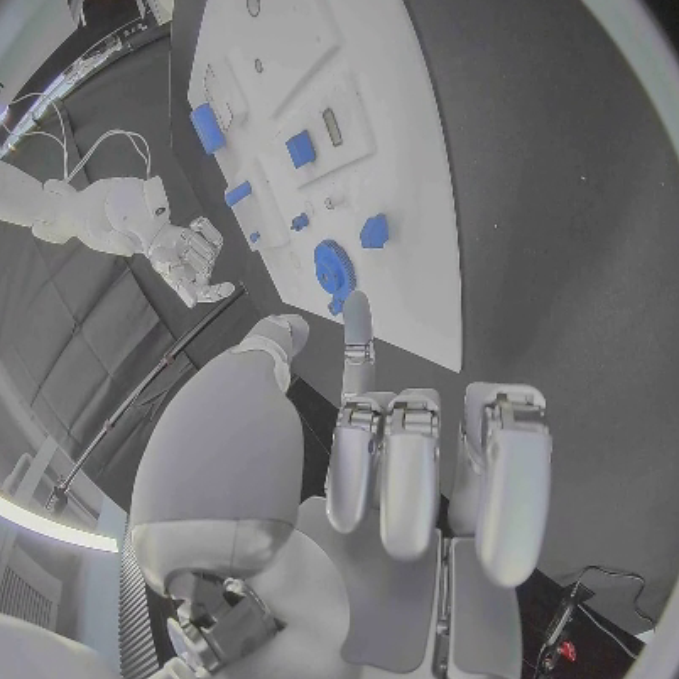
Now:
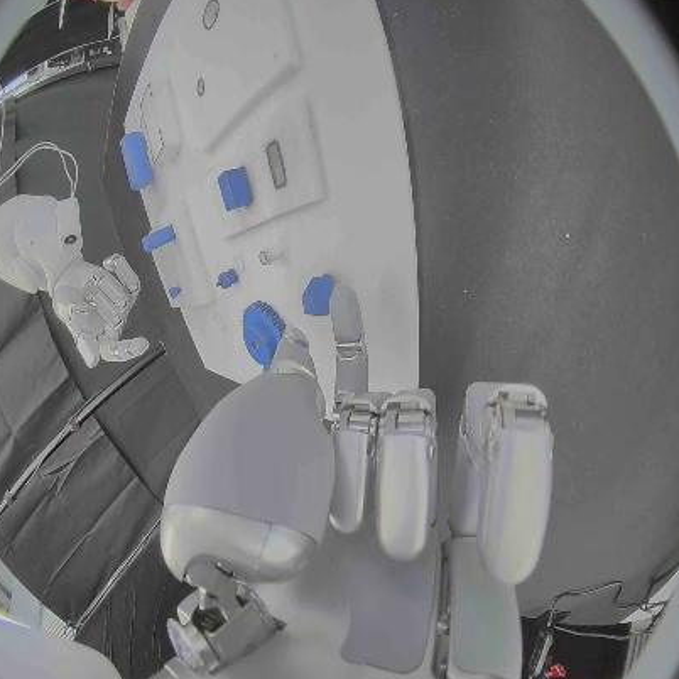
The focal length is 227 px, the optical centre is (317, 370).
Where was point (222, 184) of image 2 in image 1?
[289, 146]
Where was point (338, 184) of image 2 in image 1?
[383, 140]
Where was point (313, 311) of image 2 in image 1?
[369, 245]
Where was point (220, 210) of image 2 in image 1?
[289, 167]
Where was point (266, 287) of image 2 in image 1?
[332, 228]
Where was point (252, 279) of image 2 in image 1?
[320, 221]
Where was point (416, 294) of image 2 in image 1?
[453, 230]
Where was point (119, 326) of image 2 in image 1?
[208, 275]
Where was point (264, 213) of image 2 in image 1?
[326, 166]
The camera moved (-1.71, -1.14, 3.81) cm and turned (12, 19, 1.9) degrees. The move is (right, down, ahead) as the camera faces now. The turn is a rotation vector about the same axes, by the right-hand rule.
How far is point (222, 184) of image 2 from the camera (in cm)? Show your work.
In image 1: (289, 146)
Lens distortion: too large to triangulate
Depth: about 13.3 cm
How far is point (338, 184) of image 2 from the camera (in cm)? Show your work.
In image 1: (383, 140)
Lens distortion: too large to triangulate
Depth: about 11.7 cm
